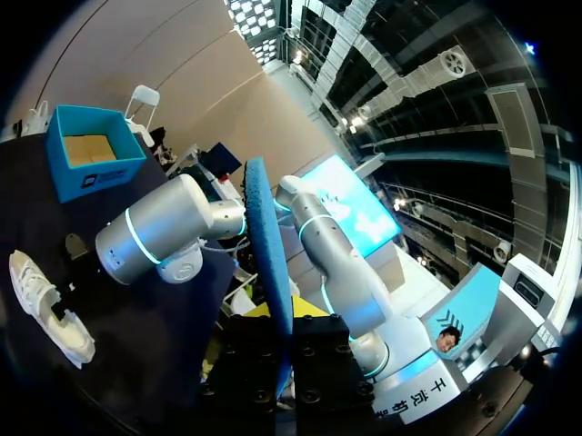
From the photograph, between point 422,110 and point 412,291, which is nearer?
point 412,291

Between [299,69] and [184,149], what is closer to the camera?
[184,149]

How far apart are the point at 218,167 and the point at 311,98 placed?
18.238 feet

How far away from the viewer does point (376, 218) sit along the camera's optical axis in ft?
5.138

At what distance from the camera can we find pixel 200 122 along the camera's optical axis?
84.74 inches

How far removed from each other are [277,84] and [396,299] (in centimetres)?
340.9

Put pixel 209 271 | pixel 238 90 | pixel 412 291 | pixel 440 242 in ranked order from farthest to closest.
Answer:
1. pixel 440 242
2. pixel 412 291
3. pixel 238 90
4. pixel 209 271

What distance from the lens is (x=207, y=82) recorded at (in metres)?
1.782

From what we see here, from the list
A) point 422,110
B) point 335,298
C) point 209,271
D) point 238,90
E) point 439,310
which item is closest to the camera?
point 335,298

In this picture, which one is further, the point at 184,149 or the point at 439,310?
the point at 184,149

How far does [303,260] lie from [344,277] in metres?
1.930

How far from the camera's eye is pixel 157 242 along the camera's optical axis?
0.207 meters

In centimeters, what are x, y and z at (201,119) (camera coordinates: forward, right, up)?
(214.6, -119.1, 140.1)

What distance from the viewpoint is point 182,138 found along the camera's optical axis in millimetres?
2196

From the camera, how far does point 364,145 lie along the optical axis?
591.5cm

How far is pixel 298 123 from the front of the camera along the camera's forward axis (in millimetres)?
2083

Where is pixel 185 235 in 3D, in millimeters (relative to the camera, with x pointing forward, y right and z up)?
(228, -137, -17)

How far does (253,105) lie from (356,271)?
2447 mm

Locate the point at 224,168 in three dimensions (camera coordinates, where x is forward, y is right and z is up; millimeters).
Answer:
(1664, -602, 501)

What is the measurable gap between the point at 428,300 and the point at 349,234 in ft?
5.604

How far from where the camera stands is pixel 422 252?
5559 millimetres

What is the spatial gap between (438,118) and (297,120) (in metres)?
3.258

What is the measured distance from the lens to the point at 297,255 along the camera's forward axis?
7.187ft
